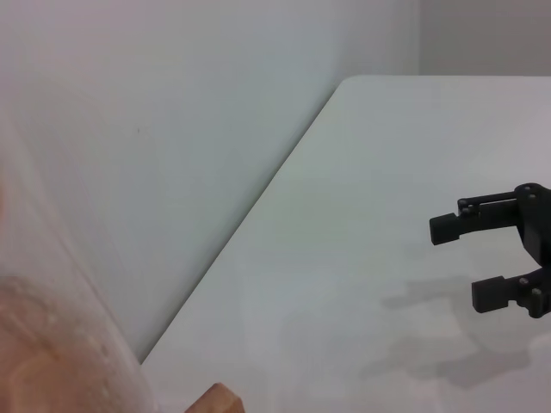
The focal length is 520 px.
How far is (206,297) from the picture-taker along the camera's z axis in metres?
0.44

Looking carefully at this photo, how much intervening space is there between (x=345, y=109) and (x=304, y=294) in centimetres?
31.9

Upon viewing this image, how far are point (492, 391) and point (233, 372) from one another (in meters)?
0.17

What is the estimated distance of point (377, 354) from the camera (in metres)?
0.37

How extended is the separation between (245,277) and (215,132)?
0.13 metres

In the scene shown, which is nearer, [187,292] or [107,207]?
[107,207]

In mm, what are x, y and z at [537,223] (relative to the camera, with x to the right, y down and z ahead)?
(152, 8, 302)

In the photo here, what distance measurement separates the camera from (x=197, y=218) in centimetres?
45.3

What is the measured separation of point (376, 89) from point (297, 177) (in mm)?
216

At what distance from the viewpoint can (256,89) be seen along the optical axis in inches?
20.29

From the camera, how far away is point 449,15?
3.422 ft

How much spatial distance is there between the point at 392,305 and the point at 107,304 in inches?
8.22

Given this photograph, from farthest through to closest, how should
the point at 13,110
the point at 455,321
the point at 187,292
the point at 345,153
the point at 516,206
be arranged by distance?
the point at 345,153, the point at 187,292, the point at 455,321, the point at 516,206, the point at 13,110

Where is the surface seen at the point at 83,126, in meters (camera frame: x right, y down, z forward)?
(-0.114, -0.051, 0.322)

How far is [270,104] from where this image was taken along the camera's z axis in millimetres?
546

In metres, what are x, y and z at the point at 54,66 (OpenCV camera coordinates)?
(-0.120, -0.079, 0.295)

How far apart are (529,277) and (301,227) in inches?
9.48

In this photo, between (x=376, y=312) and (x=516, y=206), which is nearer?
(x=516, y=206)

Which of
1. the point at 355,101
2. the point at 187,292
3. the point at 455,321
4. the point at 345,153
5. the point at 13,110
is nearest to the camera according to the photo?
the point at 13,110

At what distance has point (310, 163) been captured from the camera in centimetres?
57.6

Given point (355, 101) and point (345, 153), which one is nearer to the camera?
point (345, 153)

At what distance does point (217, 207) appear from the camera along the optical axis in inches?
18.91

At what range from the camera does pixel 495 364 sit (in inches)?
13.72
